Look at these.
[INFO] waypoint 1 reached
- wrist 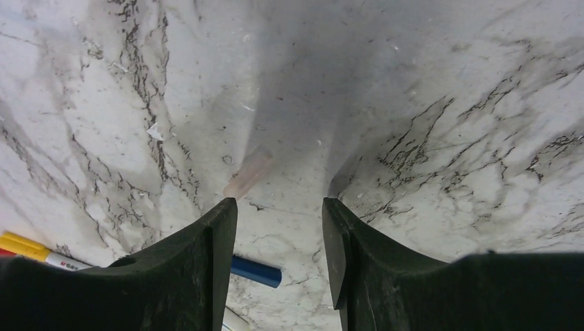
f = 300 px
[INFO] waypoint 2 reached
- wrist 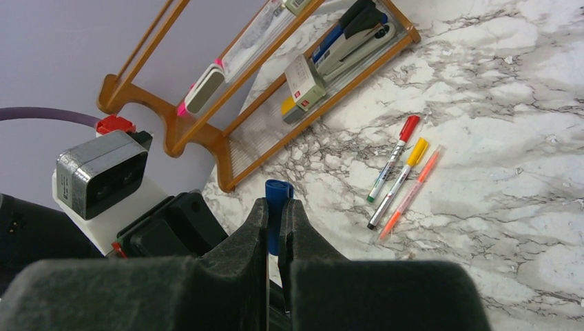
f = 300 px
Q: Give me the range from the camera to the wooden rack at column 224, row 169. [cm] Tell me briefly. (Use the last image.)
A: Looks like 70.8 centimeters.
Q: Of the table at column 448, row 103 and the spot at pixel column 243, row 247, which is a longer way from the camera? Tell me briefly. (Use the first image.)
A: The spot at pixel column 243, row 247 is deeper.
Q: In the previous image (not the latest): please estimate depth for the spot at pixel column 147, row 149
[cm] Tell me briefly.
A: Its depth is about 15.5 centimeters.
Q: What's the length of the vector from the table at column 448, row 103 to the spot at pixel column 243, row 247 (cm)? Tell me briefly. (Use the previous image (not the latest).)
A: ~15.5 centimeters
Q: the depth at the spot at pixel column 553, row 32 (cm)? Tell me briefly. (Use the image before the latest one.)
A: Looks like 8.9 centimeters.
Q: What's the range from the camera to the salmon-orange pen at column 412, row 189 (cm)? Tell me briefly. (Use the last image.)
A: Around 39.7 centimeters.
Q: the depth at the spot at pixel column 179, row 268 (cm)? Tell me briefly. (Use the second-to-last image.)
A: 7.2 centimeters.
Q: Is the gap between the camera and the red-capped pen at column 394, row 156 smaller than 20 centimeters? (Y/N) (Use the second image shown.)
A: N
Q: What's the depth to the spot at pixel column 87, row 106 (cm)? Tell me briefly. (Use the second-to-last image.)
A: The depth is 14.2 centimeters.
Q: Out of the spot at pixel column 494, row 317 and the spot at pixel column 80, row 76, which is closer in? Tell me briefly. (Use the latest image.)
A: Going with the spot at pixel column 494, row 317.
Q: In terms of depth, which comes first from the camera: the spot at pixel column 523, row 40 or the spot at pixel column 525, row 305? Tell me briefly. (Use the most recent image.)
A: Going with the spot at pixel column 525, row 305.
